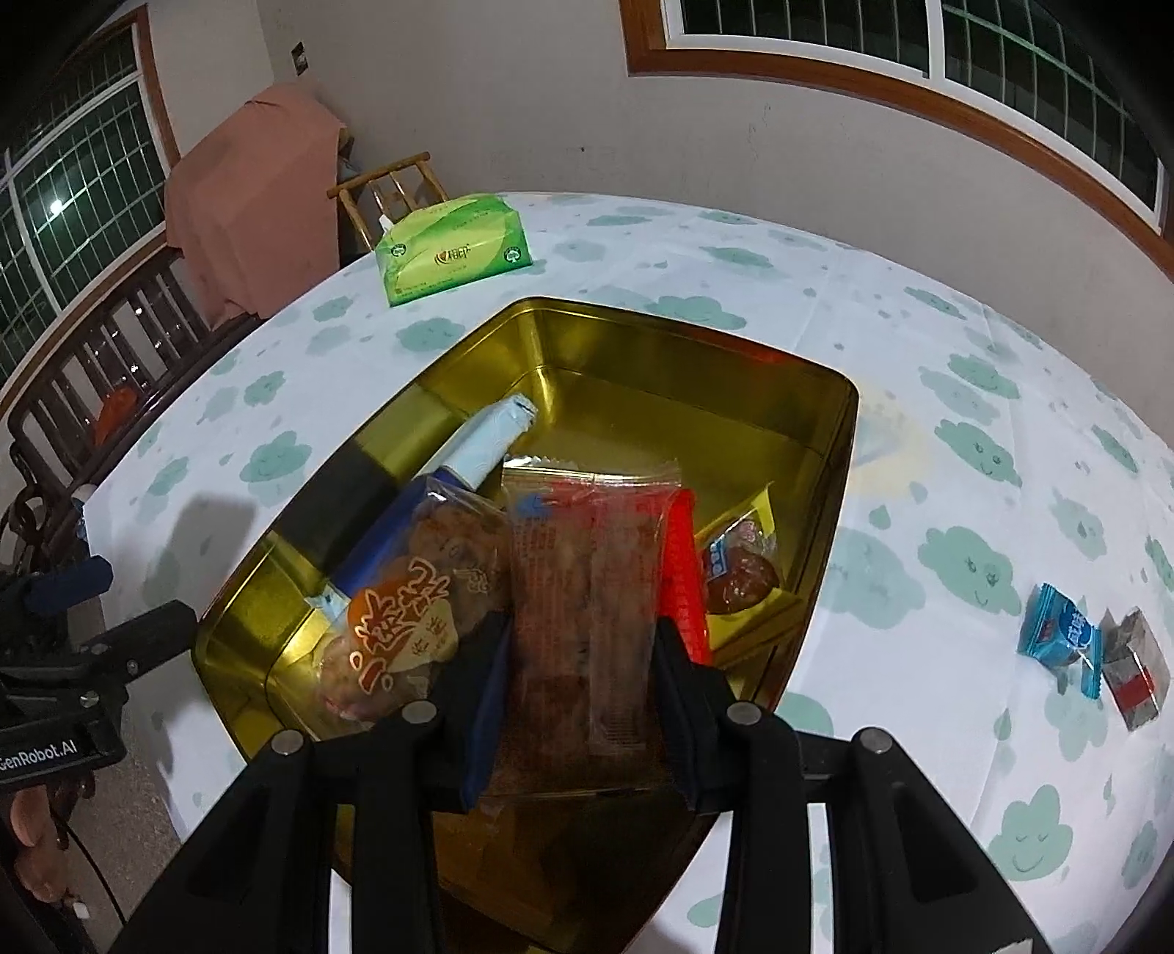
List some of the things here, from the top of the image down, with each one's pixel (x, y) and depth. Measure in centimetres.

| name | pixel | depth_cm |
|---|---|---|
| wooden chair | [347, 192] | 110.5 |
| green tissue pack | [450, 244] | 32.4 |
| gold metal tray | [611, 389] | 23.1 |
| yellow candy packet | [748, 603] | 13.0 |

